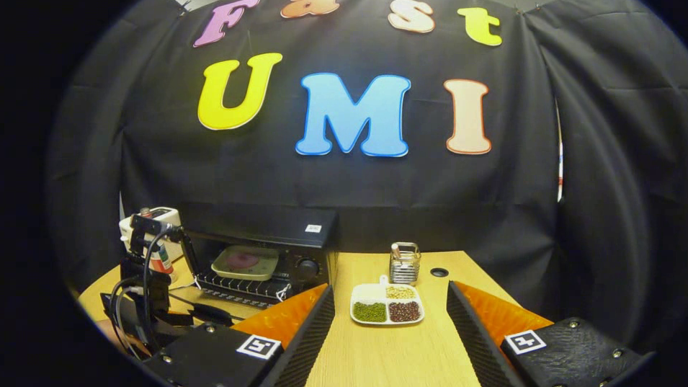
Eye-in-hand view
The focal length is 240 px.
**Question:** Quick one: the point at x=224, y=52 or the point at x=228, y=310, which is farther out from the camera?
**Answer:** The point at x=224, y=52 is deeper.

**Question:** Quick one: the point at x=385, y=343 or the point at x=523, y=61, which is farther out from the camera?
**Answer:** The point at x=523, y=61 is deeper.

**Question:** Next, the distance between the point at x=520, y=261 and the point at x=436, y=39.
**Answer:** Just about 99cm.

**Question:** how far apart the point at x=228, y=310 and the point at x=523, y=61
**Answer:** About 130cm apart.

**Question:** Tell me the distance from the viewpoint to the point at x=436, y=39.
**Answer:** Depth: 58cm.

